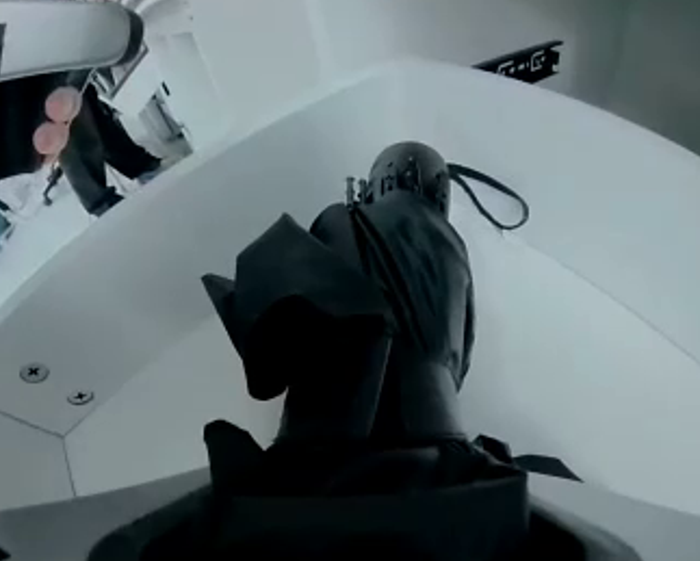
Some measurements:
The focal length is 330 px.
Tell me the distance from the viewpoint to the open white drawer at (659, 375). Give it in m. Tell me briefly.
0.111 m.
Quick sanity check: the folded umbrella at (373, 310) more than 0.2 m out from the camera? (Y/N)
N
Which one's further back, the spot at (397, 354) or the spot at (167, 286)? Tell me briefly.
The spot at (167, 286), I'd say.
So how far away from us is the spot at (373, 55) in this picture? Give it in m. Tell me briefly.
It's roughly 0.180 m from the lens.
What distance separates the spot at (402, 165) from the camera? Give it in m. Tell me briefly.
About 0.158 m.
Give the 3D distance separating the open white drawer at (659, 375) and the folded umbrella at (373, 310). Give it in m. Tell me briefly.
My estimate is 0.137 m.
